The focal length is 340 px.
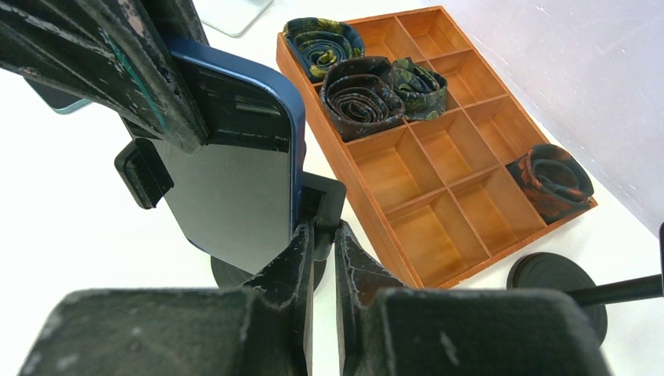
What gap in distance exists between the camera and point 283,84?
3.46 inches

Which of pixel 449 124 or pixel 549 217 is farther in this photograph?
pixel 449 124

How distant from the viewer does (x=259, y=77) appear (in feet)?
0.283

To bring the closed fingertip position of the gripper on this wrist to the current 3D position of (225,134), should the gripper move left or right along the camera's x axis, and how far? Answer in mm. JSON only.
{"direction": "left", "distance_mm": 32}

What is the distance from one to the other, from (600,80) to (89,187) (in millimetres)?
610

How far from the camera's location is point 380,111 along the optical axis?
1.307 feet

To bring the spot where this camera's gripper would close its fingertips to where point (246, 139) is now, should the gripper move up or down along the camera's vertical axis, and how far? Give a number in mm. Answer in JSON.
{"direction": "up", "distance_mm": 33}

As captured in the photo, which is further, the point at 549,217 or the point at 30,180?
the point at 549,217

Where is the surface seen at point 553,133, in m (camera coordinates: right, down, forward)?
(0.338, -0.084, 0.507)

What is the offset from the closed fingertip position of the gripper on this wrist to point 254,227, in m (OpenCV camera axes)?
(-0.033, 0.001, 0.004)

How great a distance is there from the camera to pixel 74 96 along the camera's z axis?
36.6 cm

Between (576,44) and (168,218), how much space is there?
0.533m

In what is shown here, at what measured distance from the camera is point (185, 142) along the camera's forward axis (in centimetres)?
10.9

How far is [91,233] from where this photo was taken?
31.9 centimetres

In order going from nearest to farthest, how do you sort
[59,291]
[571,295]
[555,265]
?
[59,291]
[571,295]
[555,265]

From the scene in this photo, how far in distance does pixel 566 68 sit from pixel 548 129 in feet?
0.305

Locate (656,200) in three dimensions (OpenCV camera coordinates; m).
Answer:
(0.434, 0.016, 0.447)

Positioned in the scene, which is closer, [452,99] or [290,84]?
[290,84]

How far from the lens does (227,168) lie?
0.126m

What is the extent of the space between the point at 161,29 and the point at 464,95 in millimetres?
477

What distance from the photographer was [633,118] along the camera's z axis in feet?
1.383

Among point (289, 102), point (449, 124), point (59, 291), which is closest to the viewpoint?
point (289, 102)

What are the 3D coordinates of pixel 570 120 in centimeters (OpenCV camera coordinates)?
(34.4, -9.9, 48.1)

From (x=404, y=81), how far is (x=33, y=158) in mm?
397

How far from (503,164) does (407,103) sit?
133 millimetres

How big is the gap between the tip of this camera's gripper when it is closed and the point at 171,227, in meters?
0.243

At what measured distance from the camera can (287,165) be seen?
109mm
